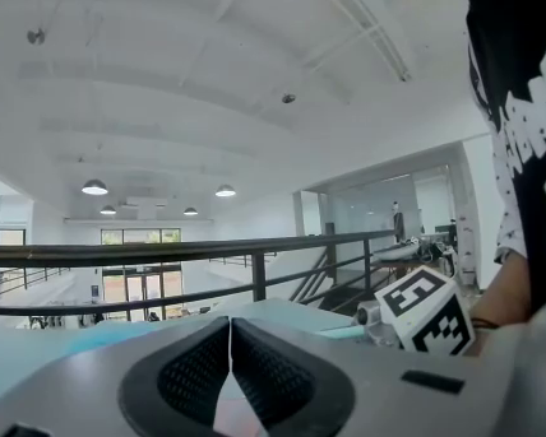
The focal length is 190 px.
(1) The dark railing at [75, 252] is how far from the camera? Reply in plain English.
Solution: Along the camera's viewing axis, the dark railing at [75, 252] is 437 mm out.
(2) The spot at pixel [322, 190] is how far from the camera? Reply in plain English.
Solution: Along the camera's viewing axis, the spot at pixel [322, 190] is 6390 mm out.
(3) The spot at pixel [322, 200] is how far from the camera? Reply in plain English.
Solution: Along the camera's viewing axis, the spot at pixel [322, 200] is 6513 mm out.
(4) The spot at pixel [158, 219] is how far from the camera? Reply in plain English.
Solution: Along the camera's viewing axis, the spot at pixel [158, 219] is 5766 mm out.
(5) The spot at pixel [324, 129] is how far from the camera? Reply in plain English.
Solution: Along the camera's viewing axis, the spot at pixel [324, 129] is 4339 mm out.
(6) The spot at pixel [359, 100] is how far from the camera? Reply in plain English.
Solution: Along the camera's viewing axis, the spot at pixel [359, 100] is 3639 mm out.
